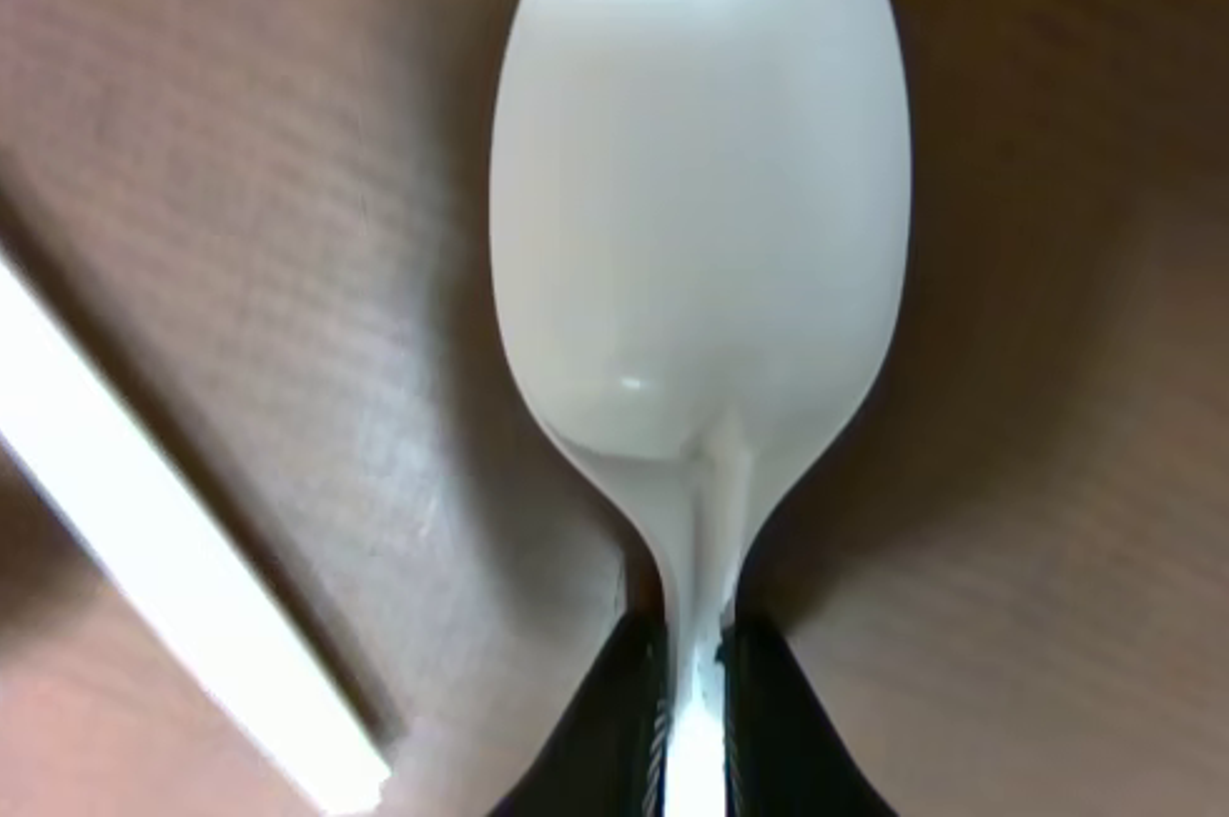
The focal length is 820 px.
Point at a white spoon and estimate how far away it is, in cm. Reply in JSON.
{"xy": [698, 156], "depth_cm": 7.1}
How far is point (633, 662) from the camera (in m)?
0.077
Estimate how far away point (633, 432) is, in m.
0.083
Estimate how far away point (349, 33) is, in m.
0.069
